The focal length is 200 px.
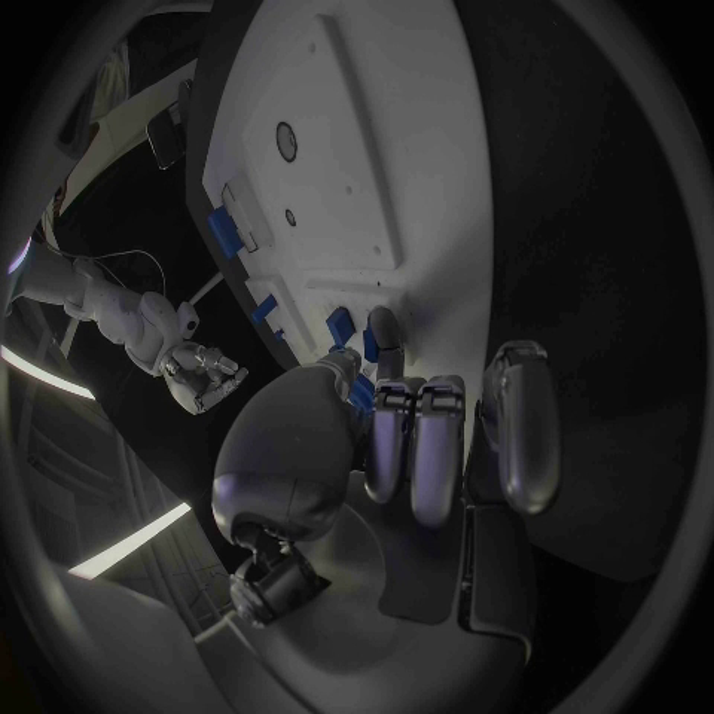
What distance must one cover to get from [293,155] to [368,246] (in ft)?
0.230

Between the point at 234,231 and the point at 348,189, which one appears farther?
the point at 234,231

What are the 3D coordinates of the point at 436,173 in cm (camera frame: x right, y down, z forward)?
(3.4, -6.5, 7.1)

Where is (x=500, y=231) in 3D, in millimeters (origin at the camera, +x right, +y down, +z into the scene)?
(62, -45, 70)

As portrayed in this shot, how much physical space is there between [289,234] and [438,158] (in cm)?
13.4

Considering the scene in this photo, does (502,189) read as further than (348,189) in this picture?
No

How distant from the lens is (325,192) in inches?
4.21

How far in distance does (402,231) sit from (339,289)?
0.242 ft

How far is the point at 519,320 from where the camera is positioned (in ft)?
0.284

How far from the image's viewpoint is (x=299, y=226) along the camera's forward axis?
145 millimetres

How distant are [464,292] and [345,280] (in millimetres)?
96

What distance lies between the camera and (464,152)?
0.058 metres

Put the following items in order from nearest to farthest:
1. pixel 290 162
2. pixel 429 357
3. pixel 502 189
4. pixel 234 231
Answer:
pixel 502 189 → pixel 290 162 → pixel 429 357 → pixel 234 231

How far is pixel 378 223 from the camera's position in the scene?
0.322 ft

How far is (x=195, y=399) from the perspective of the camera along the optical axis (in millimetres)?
283

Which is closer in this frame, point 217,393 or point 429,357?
point 429,357

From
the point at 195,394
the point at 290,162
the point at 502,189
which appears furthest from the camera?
the point at 195,394

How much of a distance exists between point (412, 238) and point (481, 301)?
1.77 inches

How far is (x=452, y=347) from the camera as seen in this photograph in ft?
0.417

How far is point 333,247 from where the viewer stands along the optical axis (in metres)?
0.134

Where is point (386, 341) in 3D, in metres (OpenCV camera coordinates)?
(0.016, -0.009, 0.127)

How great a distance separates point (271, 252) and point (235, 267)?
28.9 centimetres

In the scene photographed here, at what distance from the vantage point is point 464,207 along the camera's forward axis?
7.2 cm
